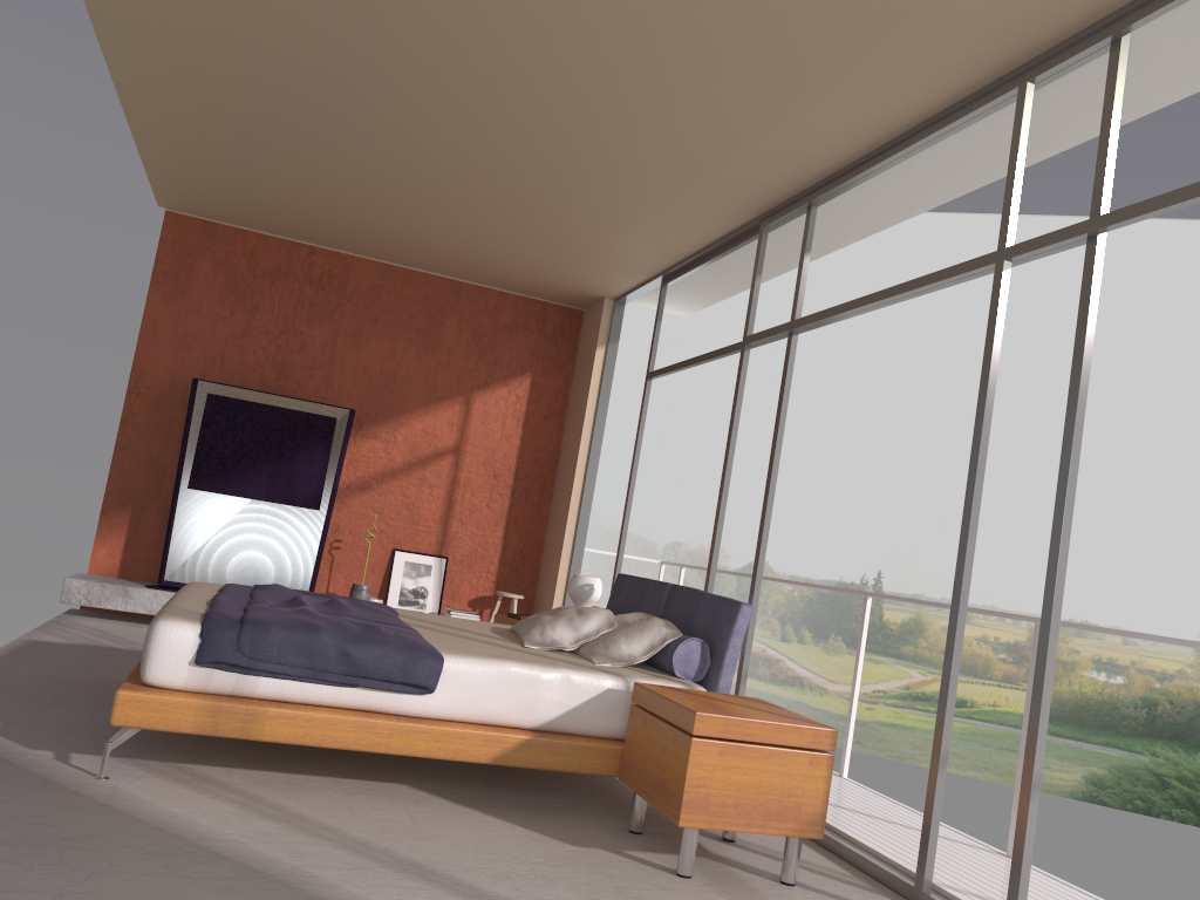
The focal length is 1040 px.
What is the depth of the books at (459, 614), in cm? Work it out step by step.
Opposite edges: (442, 612), (480, 616)
Actual span: about 31.0 cm
Span in the image = sqrt((480 - 442)^2 + (616 - 612)^2) = 38 px
Distance from the camera = focal length * actual span / span in the image = 1040 * 31.0 / 38 = 848.4 cm
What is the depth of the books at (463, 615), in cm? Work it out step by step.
Opposite edges: (442, 612), (480, 617)
Actual span: about 31.3 cm
Span in the image = sqrt((480 - 442)^2 + (617 - 612)^2) = 38 px
Distance from the camera = focal length * actual span / span in the image = 1040 * 31.3 / 38 = 856.6 cm
